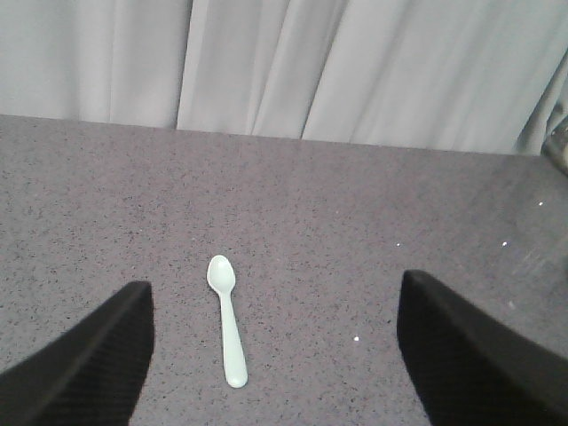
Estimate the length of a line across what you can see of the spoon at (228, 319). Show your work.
Real size ≈ 15.3 cm
Opposite edges: (216, 256), (241, 386)
Size in the image = √((241 − 216)² + (386 − 256)²) = 132 px
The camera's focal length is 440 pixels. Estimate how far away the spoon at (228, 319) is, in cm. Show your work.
Distance = focal length × real size ÷ size in the image = 440 × 15.3 ÷ 132 = 51.0 cm
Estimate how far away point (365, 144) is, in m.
0.842
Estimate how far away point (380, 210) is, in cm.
69.3
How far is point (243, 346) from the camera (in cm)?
46.8
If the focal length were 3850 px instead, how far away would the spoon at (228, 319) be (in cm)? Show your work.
Distance = focal length × real size ÷ size in the image = 3850 × 15.3 ÷ 132 = 446.2 cm
